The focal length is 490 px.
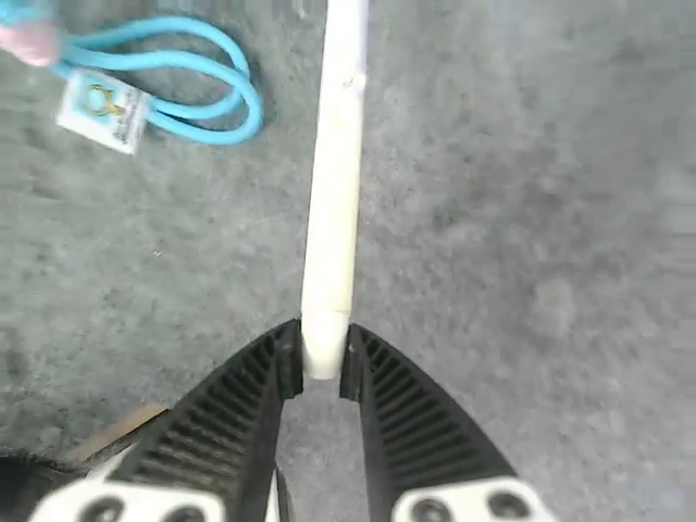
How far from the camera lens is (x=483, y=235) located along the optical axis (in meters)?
0.25

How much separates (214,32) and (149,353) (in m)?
0.16

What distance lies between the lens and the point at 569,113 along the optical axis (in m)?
0.24

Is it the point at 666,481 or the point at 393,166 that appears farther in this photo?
the point at 666,481

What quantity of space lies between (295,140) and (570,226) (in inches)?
5.66

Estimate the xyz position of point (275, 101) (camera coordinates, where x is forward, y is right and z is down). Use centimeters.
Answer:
(22.5, -3.7, -7.3)

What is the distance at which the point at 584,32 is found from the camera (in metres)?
0.23

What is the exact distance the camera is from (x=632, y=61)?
0.760ft

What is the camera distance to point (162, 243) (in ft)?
0.78

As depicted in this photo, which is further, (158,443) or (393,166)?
(393,166)

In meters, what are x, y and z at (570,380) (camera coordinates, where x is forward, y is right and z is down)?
(0.269, 0.116, 0.065)

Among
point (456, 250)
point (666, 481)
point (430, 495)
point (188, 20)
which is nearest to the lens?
point (430, 495)

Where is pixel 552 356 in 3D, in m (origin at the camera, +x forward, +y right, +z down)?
(0.266, 0.105, 0.051)

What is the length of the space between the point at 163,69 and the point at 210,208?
6.4 cm

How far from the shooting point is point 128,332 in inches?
9.64

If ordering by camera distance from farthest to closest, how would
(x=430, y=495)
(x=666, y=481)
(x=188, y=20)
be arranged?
(x=666, y=481) > (x=188, y=20) > (x=430, y=495)

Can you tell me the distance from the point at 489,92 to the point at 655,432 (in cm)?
21.3

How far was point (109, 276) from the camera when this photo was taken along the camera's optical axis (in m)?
0.24

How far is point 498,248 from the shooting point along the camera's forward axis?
0.25 meters

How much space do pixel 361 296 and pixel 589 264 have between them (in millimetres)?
120

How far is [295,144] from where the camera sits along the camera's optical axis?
0.754 feet

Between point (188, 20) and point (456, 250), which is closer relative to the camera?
point (188, 20)

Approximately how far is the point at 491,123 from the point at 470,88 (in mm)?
19
